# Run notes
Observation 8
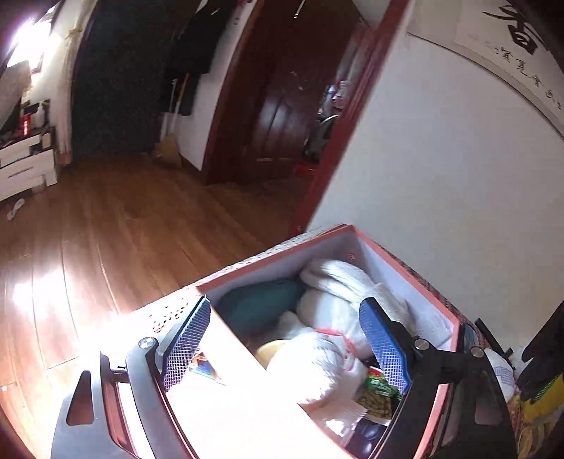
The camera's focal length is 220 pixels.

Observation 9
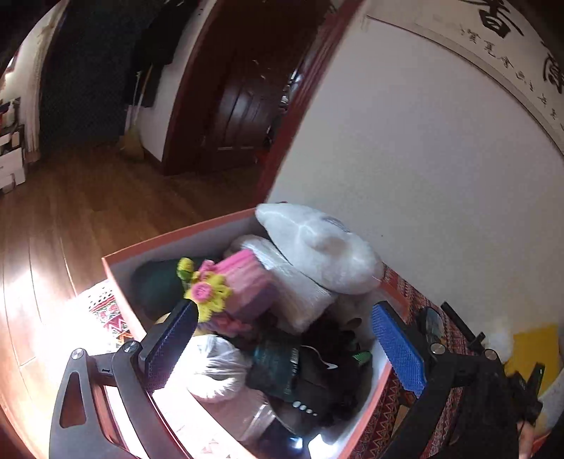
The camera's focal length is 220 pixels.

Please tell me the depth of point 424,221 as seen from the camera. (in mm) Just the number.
607

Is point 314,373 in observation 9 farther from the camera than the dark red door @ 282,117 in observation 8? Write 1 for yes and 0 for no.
0

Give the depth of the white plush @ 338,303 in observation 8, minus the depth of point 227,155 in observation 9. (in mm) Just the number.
-1386

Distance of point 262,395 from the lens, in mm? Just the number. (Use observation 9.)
161

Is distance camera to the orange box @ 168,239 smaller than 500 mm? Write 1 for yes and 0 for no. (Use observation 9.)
1

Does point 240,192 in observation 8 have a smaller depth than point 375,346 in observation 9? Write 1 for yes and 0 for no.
0

